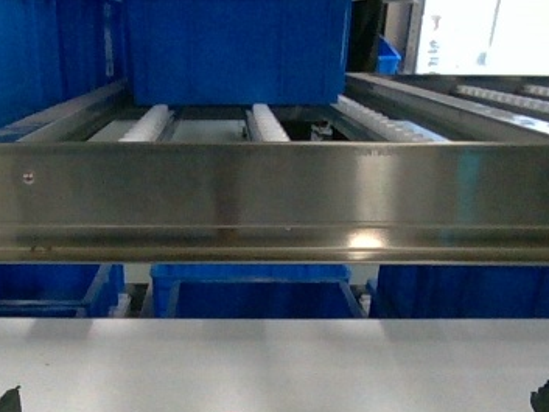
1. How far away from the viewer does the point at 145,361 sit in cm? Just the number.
50.1
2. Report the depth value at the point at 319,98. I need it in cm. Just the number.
98.5
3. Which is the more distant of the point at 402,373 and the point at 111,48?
point at 111,48
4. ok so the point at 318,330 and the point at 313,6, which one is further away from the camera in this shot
point at 313,6
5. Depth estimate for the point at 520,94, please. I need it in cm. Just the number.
139.8
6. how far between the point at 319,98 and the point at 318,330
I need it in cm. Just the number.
51.0
